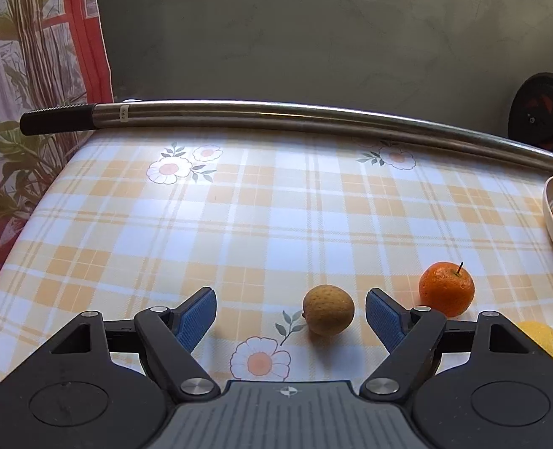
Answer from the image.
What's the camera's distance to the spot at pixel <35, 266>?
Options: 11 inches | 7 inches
7 inches
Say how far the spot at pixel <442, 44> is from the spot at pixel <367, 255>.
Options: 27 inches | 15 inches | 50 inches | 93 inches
50 inches
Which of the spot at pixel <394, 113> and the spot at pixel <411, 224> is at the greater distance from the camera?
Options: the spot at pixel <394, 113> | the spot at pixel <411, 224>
the spot at pixel <394, 113>
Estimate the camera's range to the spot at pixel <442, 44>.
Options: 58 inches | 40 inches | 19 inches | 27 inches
40 inches
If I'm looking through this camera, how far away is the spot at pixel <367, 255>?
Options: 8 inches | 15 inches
8 inches
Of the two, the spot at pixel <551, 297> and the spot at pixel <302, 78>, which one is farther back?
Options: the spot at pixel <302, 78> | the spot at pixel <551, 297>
the spot at pixel <302, 78>
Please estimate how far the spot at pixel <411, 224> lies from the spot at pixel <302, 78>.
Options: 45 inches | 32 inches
45 inches
